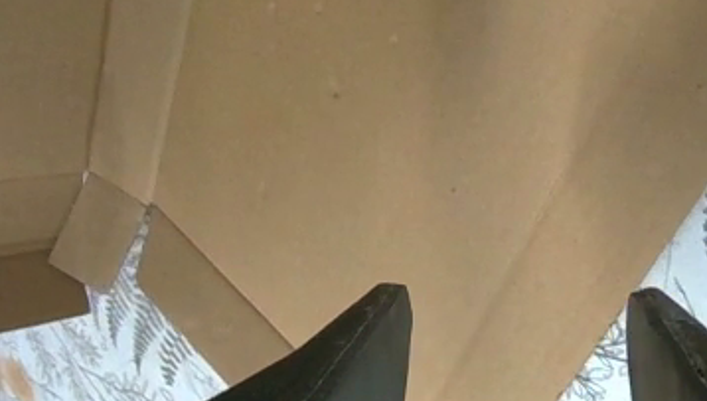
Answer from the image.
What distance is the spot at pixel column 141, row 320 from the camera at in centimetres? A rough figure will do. 37 cm
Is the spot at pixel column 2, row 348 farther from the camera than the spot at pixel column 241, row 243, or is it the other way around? The spot at pixel column 2, row 348
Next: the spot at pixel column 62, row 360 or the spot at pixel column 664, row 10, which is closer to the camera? The spot at pixel column 664, row 10
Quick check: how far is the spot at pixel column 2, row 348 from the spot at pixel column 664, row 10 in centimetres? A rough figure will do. 42 cm
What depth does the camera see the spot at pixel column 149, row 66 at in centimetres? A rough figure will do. 30 cm
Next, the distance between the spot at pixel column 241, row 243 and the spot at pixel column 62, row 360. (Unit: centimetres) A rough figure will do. 20 cm
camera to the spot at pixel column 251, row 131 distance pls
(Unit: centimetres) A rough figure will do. 27 cm
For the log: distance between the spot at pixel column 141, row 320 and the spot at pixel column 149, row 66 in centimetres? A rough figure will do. 12 cm
